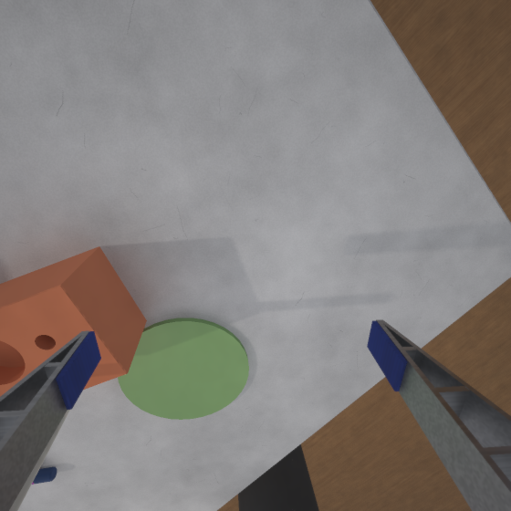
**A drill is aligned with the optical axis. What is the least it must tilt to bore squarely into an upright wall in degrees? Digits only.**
66

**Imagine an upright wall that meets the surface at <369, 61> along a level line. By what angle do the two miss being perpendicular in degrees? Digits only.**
0

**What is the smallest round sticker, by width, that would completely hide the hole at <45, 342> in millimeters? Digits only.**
9

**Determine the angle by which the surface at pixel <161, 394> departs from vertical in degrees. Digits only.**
90

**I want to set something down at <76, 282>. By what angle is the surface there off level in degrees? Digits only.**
90

